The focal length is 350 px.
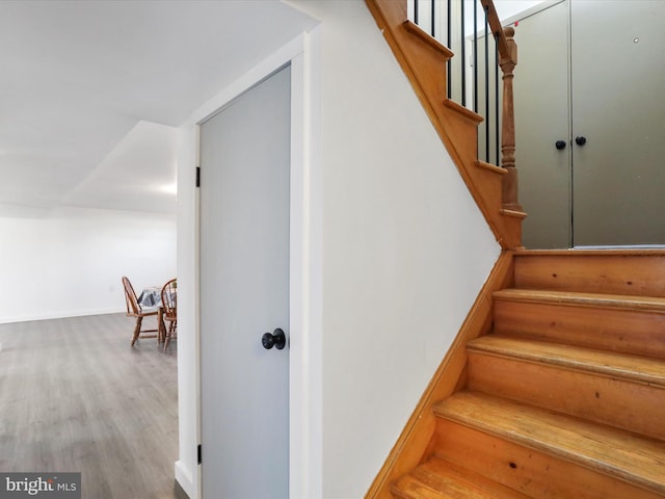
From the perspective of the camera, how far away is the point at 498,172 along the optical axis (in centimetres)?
177

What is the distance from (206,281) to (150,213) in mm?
7629

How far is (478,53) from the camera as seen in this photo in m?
3.02

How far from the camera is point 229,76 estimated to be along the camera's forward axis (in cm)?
138

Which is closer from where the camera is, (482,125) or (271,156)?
(271,156)

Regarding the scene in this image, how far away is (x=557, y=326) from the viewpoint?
1489mm

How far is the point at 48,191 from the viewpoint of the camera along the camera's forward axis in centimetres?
439

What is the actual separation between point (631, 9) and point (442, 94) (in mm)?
2157

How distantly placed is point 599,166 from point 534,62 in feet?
3.24

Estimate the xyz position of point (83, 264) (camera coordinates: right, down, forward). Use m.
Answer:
(-5.20, 0.31, 7.41)

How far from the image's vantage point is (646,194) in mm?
2391

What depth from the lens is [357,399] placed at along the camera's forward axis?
113cm

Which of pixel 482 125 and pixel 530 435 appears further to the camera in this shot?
pixel 482 125

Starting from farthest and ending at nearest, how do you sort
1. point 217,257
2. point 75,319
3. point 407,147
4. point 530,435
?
point 75,319
point 217,257
point 407,147
point 530,435

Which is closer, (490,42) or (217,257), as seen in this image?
(217,257)

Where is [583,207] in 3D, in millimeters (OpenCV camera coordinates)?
(1847, -310, 2611)

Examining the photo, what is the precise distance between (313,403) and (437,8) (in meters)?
3.18

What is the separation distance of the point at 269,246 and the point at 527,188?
8.05ft

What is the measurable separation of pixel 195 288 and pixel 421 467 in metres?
1.24

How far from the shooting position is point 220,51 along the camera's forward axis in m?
1.21

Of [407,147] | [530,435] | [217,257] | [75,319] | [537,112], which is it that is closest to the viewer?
[530,435]

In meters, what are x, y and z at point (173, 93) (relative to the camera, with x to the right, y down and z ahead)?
(-0.68, -0.67, 1.52)

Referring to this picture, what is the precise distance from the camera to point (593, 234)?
257 cm
